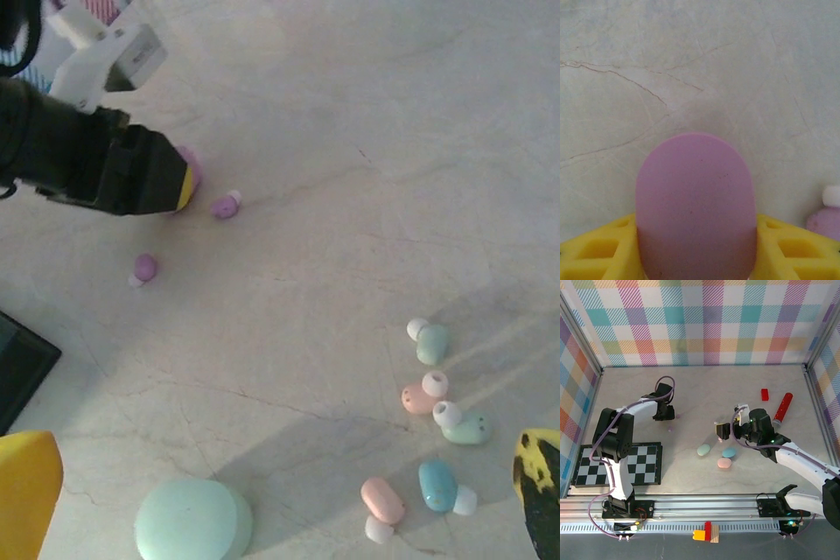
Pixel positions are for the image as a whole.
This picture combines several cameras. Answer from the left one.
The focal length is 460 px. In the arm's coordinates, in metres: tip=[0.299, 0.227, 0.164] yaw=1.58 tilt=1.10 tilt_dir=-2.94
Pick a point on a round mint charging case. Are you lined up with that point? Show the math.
Round mint charging case: at (191, 522)
Going straight down, the gripper lands at: (405, 533)
Error right in the picture ≈ -0.100 m
Error up in the picture ≈ 0.008 m
Picture right, in the arm's axes = (cos(yaw), sin(yaw)) = (cos(1.58), sin(1.58)) = (-0.009, 1.000)
Picture up, in the arm's axes = (-sin(yaw), cos(yaw)) = (-1.000, -0.009)
Move = error right * picture right + error up * picture up = -0.100 * (-0.009, 1.000) + 0.008 * (-1.000, -0.009) = (-0.007, -0.100) m
Target = tip + move = (0.299, 0.227) + (-0.007, -0.100) = (0.292, 0.127) m
Length of the move = sqrt((-0.007)^2 + (-0.100)^2) = 0.100 m
Lined up (within 0.02 m)? 0.100 >= 0.02, so no
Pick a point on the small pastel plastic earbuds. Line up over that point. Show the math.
Small pastel plastic earbuds: at (432, 343)
Going straight down, the gripper lands at: (405, 533)
Error right in the picture ≈ 0.030 m
Error up in the picture ≈ 0.086 m
Picture right, in the arm's axes = (cos(yaw), sin(yaw)) = (cos(1.58), sin(1.58)) = (-0.009, 1.000)
Picture up, in the arm's axes = (-sin(yaw), cos(yaw)) = (-1.000, -0.009)
Move = error right * picture right + error up * picture up = 0.030 * (-0.009, 1.000) + 0.086 * (-1.000, -0.009) = (-0.086, 0.029) m
Target = tip + move = (0.299, 0.227) + (-0.086, 0.029) = (0.213, 0.256) m
Length of the move = sqrt((-0.086)^2 + 0.029^2) = 0.091 m
Lined up to begin with (within 0.02 m)? 0.091 >= 0.02, so no
